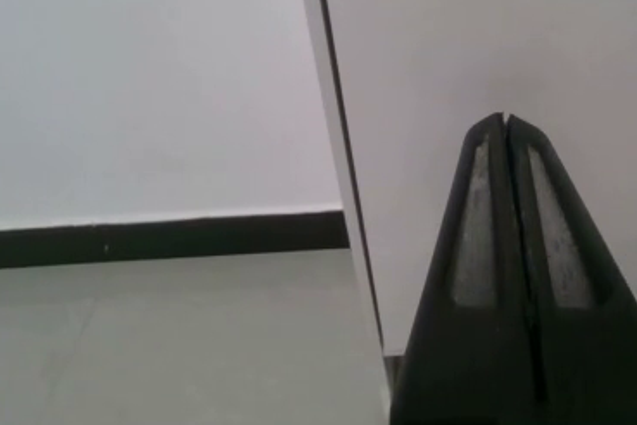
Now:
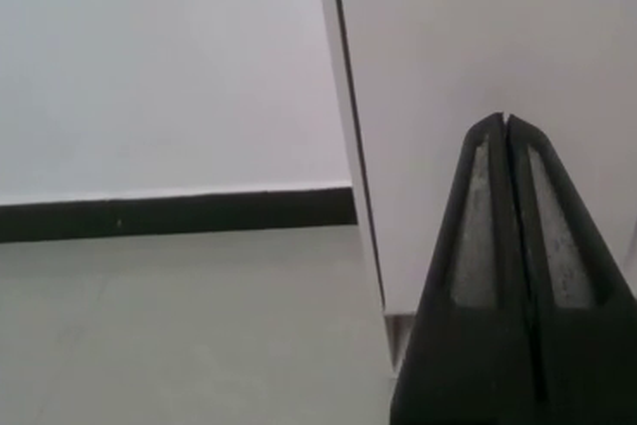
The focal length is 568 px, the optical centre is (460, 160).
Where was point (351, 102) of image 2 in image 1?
[341, 143]
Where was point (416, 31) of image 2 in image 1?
[413, 66]
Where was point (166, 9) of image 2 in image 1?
[151, 28]
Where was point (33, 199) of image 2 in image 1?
[16, 224]
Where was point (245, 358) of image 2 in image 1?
[236, 394]
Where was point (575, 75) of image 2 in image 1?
[589, 110]
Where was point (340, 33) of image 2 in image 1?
[328, 70]
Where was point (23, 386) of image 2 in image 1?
out of view
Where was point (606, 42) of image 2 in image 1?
[623, 75]
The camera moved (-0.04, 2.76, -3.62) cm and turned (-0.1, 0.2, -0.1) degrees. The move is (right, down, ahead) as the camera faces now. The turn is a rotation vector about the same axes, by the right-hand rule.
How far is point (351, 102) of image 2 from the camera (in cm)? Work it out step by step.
In image 1: (341, 143)
Lens distortion: small
With the camera's turn undone = (341, 143) rotated by (0.1, -0.2, 0.1) degrees = (339, 142)
Disparity in y = 142 - 102 = 40 px
Pixels from centre = 142 - 160 = -18 px
Depth = (focal length * move down - pixels from centre * move ahead) / disparity = (568 * 2.76 - (-18) * (-3.62)) / 40 = (1567.68 - 65.16) / 40 = 1502.52 / 40 = 37.6 cm
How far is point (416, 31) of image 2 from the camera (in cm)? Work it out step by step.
In image 1: (413, 66)
Lens distortion: small
With the camera's turn undone = (413, 66) rotated by (0.1, -0.2, 0.1) degrees = (411, 65)
Disparity in y = 65 - 31 = 34 px
Pixels from centre = 65 - 160 = -95 px
Depth = (focal length * move down - pixels from centre * move ahead) / disparity = (568 * 2.76 - (-95) * (-3.62)) / 34 = (1567.68 - 343.9) / 34 = 1223.78 / 34 = 36.0 cm
